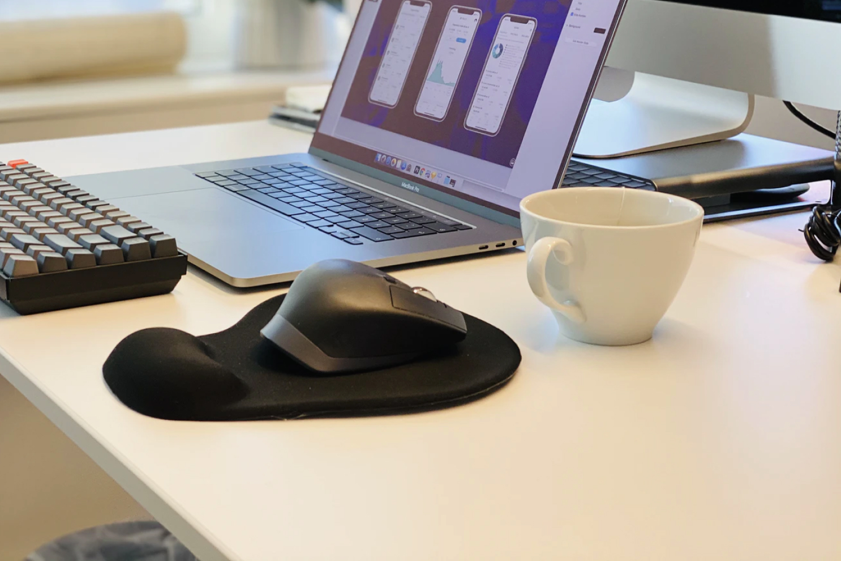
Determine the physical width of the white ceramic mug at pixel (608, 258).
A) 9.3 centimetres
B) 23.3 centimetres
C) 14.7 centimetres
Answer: A
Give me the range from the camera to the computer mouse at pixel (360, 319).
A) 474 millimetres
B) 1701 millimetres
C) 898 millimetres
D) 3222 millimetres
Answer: C
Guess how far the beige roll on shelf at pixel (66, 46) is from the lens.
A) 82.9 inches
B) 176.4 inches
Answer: A
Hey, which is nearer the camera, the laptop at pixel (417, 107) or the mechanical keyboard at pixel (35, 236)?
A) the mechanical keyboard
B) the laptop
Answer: A
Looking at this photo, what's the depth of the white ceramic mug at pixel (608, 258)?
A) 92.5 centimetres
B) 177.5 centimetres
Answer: A
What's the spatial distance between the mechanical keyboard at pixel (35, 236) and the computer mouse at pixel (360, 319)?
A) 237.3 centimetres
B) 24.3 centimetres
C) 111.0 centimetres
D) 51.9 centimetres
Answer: B
